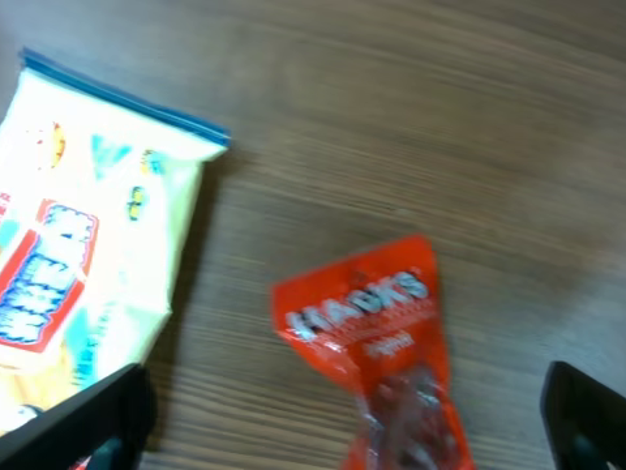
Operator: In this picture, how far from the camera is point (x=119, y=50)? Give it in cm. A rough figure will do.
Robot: About 28 cm from the camera.
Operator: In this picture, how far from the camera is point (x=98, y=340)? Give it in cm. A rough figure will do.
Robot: About 23 cm from the camera.
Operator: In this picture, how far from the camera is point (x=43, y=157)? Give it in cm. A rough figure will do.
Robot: About 25 cm from the camera.
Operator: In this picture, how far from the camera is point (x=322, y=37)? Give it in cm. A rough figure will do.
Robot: About 28 cm from the camera.
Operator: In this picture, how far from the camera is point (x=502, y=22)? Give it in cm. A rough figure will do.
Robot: About 29 cm from the camera.
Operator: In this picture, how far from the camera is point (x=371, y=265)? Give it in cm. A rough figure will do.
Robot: About 27 cm from the camera.
